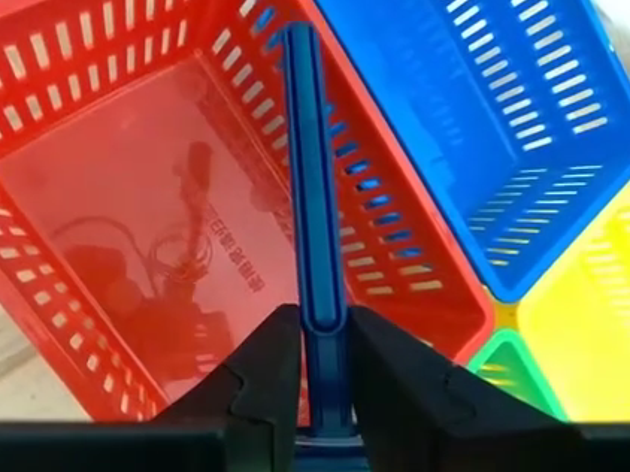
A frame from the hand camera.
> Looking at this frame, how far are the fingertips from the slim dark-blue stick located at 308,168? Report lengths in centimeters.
4 cm
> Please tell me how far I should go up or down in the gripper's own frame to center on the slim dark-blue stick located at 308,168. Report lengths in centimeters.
4 cm up
